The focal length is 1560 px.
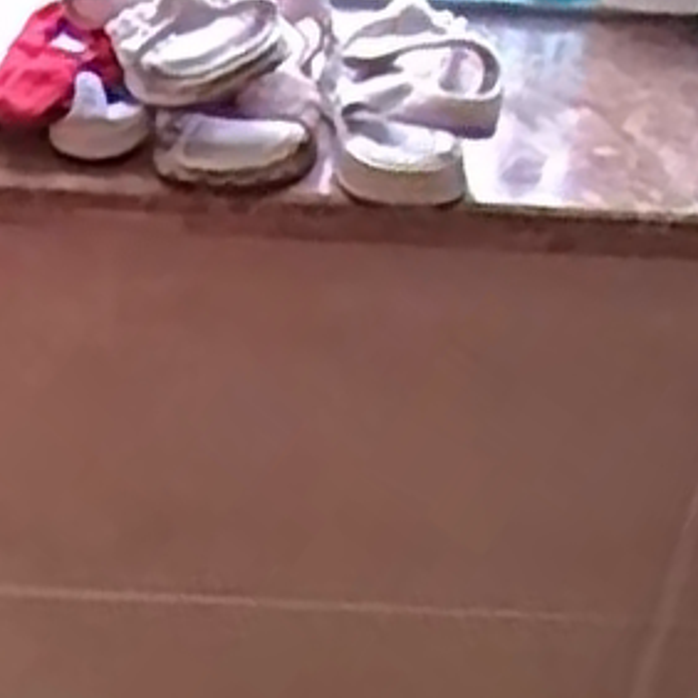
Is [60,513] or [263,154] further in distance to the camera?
[60,513]

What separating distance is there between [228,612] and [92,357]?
218mm

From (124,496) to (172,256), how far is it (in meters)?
0.174

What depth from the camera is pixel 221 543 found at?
3.075 feet

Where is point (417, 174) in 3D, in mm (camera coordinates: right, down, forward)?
(33, -86, 772)

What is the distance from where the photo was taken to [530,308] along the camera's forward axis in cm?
81.0

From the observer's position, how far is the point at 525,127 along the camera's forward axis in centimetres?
84.9

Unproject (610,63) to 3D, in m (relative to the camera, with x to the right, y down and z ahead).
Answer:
(0.152, -0.166, 0.912)

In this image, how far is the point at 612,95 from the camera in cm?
89.4

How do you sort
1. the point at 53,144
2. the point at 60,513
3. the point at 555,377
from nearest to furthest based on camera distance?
1. the point at 53,144
2. the point at 555,377
3. the point at 60,513

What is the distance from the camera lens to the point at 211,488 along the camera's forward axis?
91.6cm

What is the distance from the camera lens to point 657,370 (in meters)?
0.854

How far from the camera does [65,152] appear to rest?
0.772m

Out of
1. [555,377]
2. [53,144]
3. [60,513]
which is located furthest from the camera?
[60,513]

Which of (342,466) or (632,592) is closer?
(342,466)

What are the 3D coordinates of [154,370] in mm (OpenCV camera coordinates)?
(-110, 12, 877)

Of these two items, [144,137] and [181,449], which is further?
[181,449]

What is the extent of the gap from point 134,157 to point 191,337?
0.121 m

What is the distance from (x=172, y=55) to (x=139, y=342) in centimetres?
16.9

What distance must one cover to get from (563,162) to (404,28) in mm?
112

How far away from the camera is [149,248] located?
82.2cm

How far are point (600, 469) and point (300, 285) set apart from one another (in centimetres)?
21.5

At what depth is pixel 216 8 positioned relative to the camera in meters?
0.739
